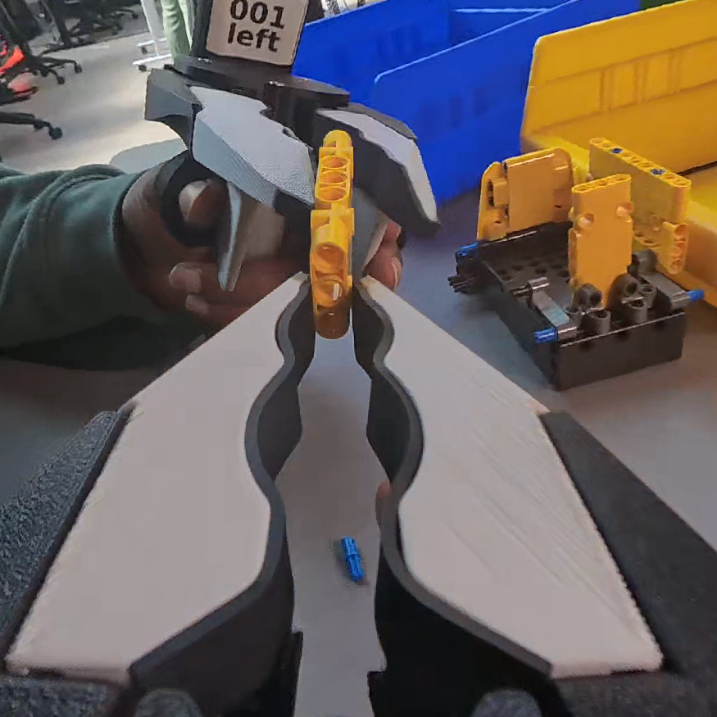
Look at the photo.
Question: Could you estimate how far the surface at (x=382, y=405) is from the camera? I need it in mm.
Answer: 106 millimetres

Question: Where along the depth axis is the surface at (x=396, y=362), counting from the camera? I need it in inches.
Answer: 4.2 inches

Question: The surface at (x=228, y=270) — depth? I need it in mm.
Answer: 211 millimetres

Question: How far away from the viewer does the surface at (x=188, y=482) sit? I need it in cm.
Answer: 8.3 centimetres

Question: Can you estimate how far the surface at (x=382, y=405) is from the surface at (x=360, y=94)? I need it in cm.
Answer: 55.9 centimetres

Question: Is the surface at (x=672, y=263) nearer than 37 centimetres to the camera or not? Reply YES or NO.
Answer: YES

